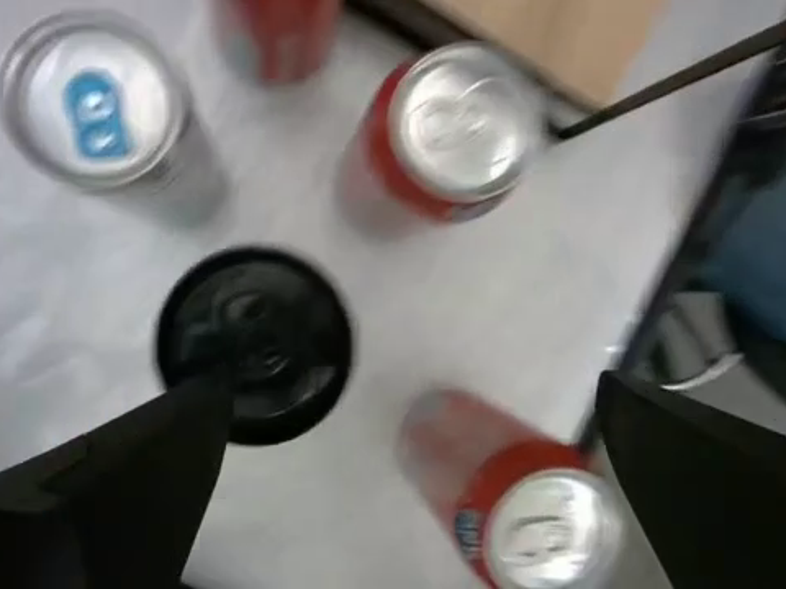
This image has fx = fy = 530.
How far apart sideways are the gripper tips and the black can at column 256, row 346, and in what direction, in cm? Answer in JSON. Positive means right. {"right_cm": -4.1}
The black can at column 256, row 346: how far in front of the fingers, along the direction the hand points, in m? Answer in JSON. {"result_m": 0.045}
